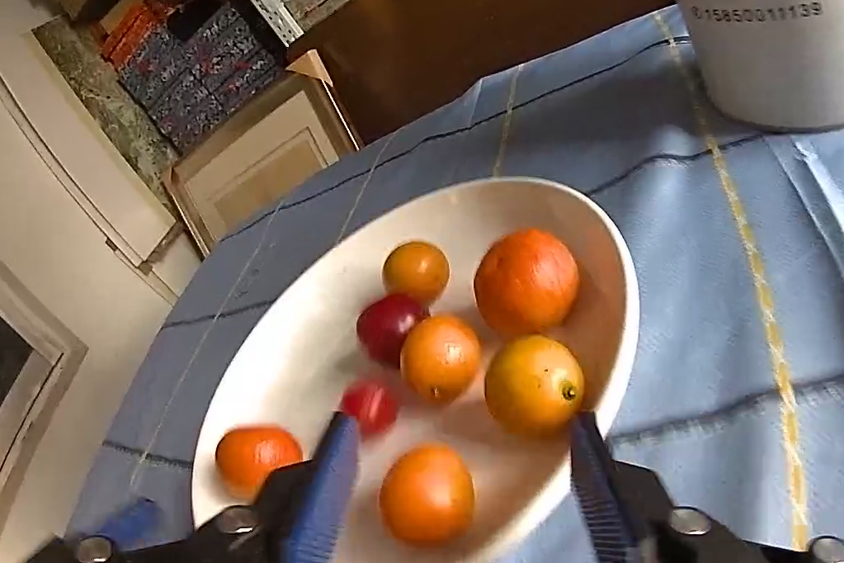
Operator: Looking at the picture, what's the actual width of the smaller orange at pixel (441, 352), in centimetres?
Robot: 3.6
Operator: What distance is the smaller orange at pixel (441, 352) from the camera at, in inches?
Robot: 8.4
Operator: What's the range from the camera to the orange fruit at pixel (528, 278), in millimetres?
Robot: 204
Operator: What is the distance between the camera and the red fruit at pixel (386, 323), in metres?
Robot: 0.243
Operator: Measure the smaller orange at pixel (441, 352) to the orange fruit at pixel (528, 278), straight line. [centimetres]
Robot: 4.8
